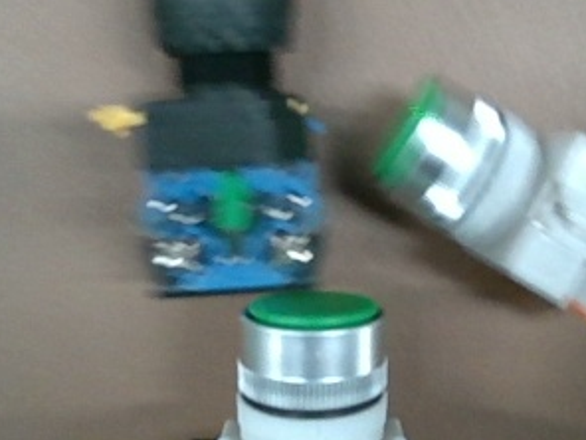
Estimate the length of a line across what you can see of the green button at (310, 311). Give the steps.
True size ≈ 2.4 cm
Edge pixels: (246, 311), (381, 311)
Apparent size = 381 - 246 = 135 px
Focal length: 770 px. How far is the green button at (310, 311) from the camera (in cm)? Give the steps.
Distance from the camera = focal length · true size / apparent size = 770 · 2.4 / 135 = 13.7 cm
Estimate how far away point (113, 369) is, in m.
0.174
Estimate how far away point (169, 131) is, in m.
0.140
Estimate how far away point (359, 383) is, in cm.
13.2
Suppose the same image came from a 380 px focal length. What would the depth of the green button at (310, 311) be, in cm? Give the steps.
Distance from the camera = focal length · true size / apparent size = 380 · 2.4 / 135 = 6.8 cm
